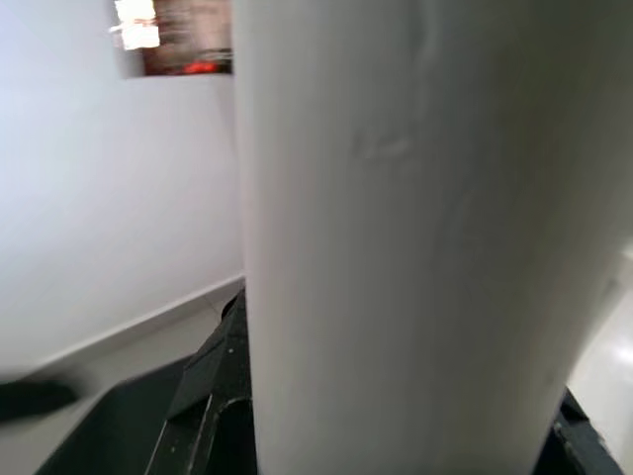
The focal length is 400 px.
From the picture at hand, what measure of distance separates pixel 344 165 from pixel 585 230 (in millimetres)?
31

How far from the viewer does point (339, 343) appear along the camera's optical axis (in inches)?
2.21

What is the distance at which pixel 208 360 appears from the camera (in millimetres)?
68

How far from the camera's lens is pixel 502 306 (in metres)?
0.052

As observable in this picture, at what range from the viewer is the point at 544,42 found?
40 mm

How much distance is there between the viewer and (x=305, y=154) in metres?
0.049

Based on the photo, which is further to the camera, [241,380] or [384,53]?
[241,380]

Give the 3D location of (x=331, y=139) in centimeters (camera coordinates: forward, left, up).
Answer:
(4.7, -0.2, 1.1)

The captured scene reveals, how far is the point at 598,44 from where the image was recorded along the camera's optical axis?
41mm

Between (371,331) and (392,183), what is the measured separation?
2.1 centimetres

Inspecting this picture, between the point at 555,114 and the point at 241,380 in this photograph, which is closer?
the point at 555,114

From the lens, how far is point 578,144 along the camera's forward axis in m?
0.045

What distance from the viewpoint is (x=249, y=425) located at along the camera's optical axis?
63 millimetres

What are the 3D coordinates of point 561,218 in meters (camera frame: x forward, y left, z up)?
(0.048, -0.029, 0.002)

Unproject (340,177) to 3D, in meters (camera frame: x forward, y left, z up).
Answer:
(0.048, -0.003, 0.007)

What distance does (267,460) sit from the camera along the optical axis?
64mm

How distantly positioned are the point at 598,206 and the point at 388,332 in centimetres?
3.0

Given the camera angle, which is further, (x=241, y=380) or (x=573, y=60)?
(x=241, y=380)
